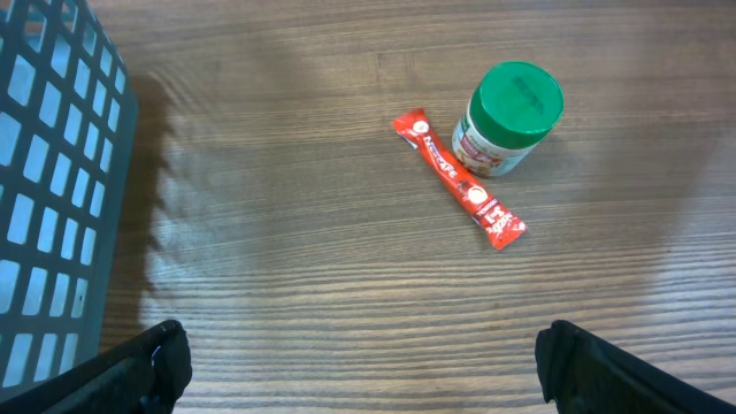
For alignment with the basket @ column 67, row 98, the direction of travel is left.
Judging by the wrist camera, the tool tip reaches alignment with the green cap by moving up.
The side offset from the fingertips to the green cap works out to one hundred fourteen millimetres right.
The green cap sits two hundred eighty-two millimetres from the camera.
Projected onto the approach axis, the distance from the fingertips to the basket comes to one hundred seventy-seven millimetres.
